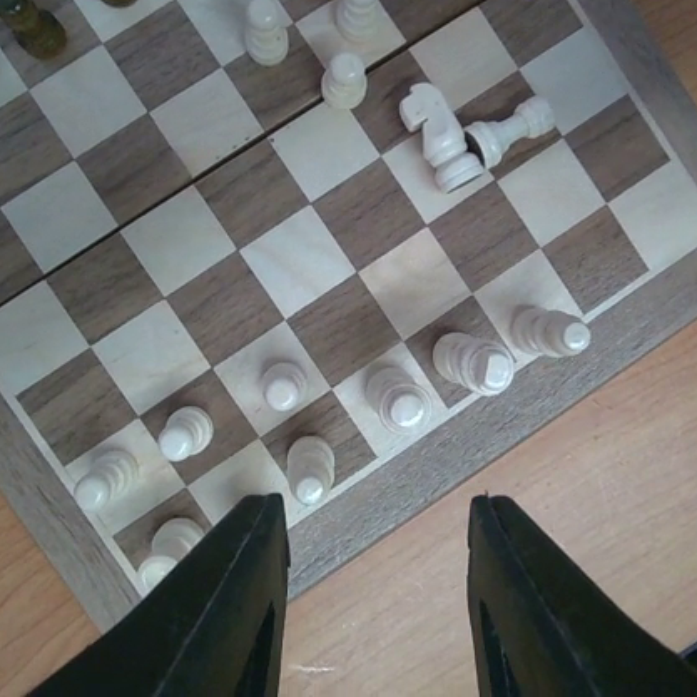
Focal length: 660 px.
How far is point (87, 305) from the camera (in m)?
0.226
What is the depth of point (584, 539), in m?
0.263
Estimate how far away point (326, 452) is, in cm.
22.4
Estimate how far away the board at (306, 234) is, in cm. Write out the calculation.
True size: about 20.3 cm
Opposite edges: (151, 5), (469, 474)
Apparent size = sqrt((469 - 151)^2 + (474 - 5)^2) = 567 px
Depth = focal length * true size / apparent size = 660 * 20.3 / 567 = 23.6 cm
